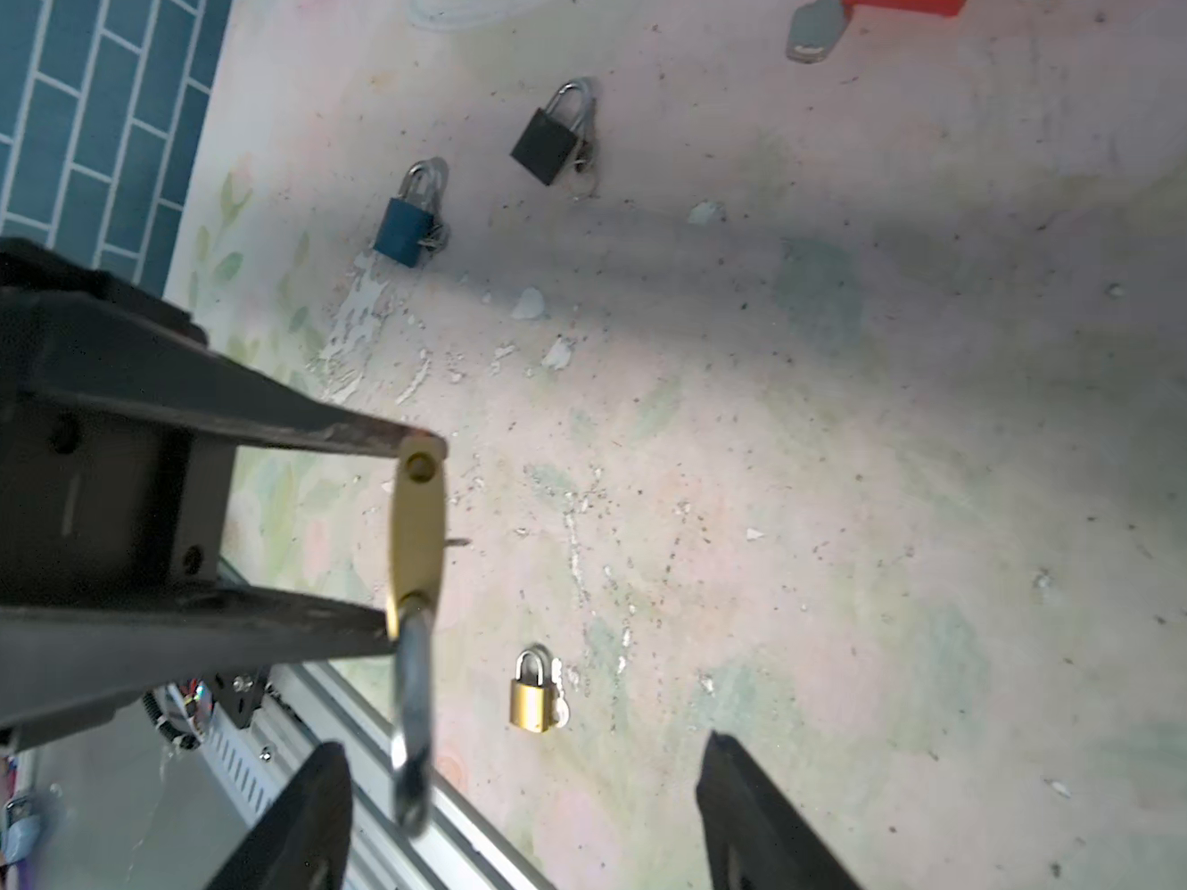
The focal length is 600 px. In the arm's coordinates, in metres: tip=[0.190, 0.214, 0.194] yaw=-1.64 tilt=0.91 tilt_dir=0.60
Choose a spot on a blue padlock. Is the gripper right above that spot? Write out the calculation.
Blue padlock: pixel (406, 222)
Going straight down, the gripper lands at: (800, 640)
Offset right in the image ≈ -0.207 m
Offset up in the image ≈ 0.226 m
Image right, in the arm's axes = (cos(yaw), sin(yaw)) = (cos(-1.64), sin(-1.64)) = (-0.069, -0.998)
Image up, in the arm's axes = (-sin(yaw), cos(yaw)) = (0.998, -0.069)
Move = offset right × image right + offset up × image up = -0.207 × (-0.069, -0.998) + 0.226 × (0.998, -0.069) = (0.240, 0.191) m
New position = tip + move = (0.190, 0.214) + (0.240, 0.191) = (0.430, 0.405) m
Distance to move = √(0.240² + 0.191²) = 0.307 m
Lined up (within 0.02 m)? 0.307 ≥ 0.02, so no
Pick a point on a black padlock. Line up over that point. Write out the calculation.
Black padlock: pixel (548, 139)
Going straight down, the gripper lands at: (800, 640)
Offset right in the image ≈ -0.099 m
Offset up in the image ≈ 0.236 m
Image right, in the arm's axes = (cos(yaw), sin(yaw)) = (cos(-1.64), sin(-1.64)) = (-0.069, -0.998)
Image up, in the arm's axes = (-sin(yaw), cos(yaw)) = (0.998, -0.069)
Move = offset right × image right + offset up × image up = -0.099 × (-0.069, -0.998) + 0.236 × (0.998, -0.069) = (0.242, 0.083) m
New position = tip + move = (0.190, 0.214) + (0.242, 0.083) = (0.432, 0.297) m
Distance to move = √(0.242² + 0.083²) = 0.256 m
Lined up before moving (within 0.02 m)? 0.256 ≥ 0.02, so no
